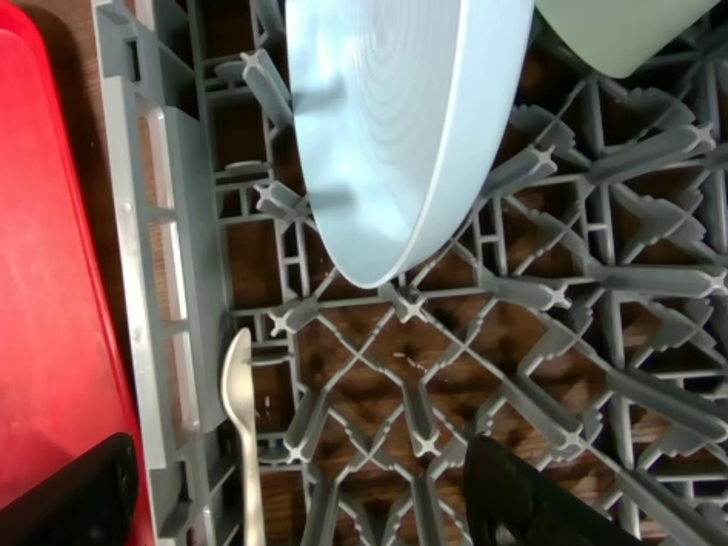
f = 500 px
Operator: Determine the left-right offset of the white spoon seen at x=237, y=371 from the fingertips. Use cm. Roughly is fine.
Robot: Left 3 centimeters.
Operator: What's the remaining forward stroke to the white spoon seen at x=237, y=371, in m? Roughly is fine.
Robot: 0.15 meters.
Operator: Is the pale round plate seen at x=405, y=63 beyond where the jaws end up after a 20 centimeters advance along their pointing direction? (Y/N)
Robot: N.
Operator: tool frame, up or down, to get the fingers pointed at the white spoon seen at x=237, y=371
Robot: Down.
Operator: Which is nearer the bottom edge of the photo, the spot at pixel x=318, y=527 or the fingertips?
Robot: The spot at pixel x=318, y=527.
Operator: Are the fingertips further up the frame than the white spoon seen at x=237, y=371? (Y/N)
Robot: N.
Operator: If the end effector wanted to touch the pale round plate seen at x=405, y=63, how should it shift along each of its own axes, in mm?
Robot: Right 38 millimeters, up 66 millimeters, forward 125 millimeters.
